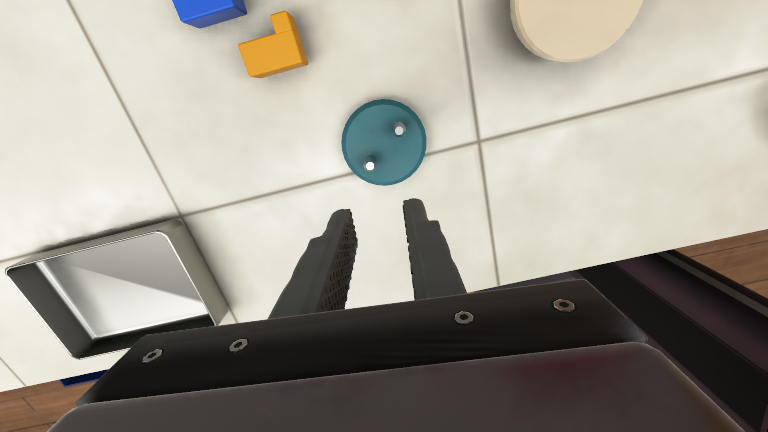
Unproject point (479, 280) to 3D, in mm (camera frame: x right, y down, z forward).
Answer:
(123, 83, 399)

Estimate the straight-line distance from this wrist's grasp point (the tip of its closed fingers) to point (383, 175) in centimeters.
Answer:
15.7

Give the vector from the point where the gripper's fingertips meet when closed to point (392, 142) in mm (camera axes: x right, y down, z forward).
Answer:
(11, -80, 137)

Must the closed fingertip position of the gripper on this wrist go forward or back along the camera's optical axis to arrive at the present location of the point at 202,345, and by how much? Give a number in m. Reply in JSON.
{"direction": "back", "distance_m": 0.114}

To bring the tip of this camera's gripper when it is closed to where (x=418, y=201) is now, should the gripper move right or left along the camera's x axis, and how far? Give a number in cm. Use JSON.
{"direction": "right", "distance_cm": 2.2}

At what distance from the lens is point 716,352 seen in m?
0.571

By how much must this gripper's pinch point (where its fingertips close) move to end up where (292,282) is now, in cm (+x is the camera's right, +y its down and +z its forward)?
(-3.1, 2.0, -7.3)

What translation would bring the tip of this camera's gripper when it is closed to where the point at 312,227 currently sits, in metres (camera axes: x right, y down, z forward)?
(-0.083, 0.010, 0.184)

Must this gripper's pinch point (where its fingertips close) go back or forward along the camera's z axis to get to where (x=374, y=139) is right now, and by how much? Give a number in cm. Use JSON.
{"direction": "forward", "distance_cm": 13.5}

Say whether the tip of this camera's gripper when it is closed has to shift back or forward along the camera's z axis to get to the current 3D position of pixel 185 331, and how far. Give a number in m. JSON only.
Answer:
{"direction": "back", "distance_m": 0.108}

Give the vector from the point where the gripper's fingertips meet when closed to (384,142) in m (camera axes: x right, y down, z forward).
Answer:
(0.003, -0.080, 0.136)

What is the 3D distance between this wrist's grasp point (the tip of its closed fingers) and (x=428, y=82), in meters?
0.195

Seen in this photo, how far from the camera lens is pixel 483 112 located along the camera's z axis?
1.065ft

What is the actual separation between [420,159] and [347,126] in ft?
0.274

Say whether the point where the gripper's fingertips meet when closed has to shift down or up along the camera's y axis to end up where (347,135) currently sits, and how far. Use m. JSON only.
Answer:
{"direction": "up", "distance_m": 0.087}

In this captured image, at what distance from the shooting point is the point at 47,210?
35.9cm

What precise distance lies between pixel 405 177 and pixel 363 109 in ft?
0.272

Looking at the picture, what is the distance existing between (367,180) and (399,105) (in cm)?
8.4

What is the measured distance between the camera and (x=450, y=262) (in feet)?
0.354

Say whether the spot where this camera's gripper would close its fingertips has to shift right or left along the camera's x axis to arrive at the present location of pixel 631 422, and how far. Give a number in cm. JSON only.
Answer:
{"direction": "right", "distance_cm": 3.6}
